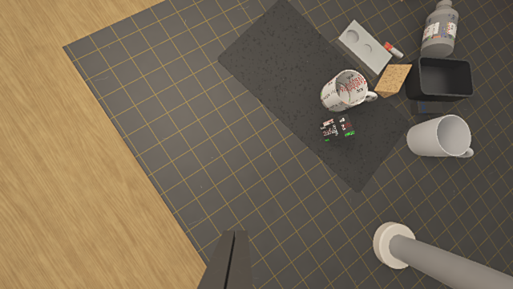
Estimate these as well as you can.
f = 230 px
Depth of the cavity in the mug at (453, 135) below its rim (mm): 73
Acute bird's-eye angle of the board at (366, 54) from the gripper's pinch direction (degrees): 40
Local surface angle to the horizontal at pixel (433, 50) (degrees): 90
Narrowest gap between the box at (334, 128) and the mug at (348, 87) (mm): 24
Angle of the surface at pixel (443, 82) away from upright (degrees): 90
